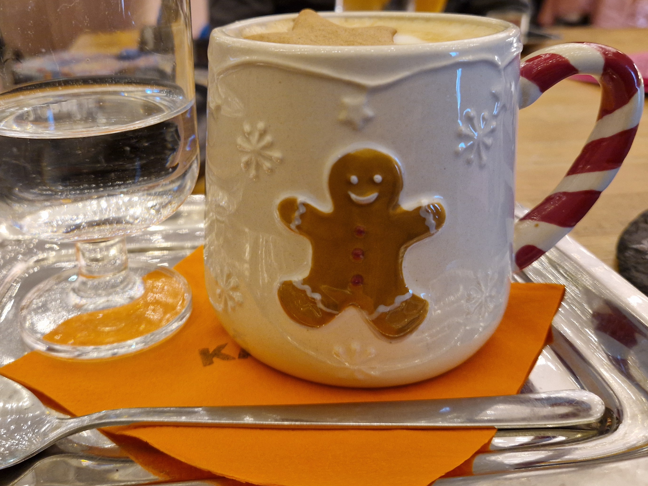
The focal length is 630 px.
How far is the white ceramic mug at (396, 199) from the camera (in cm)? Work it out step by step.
Edge pixels: (206, 131), (636, 131)
Physical size: about 12.4 cm
Size in pixels = 636 - 206 = 430 px
Distance from the camera = focal length * physical size / size in pixels = 630 * 12.4 / 430 = 18.2 cm
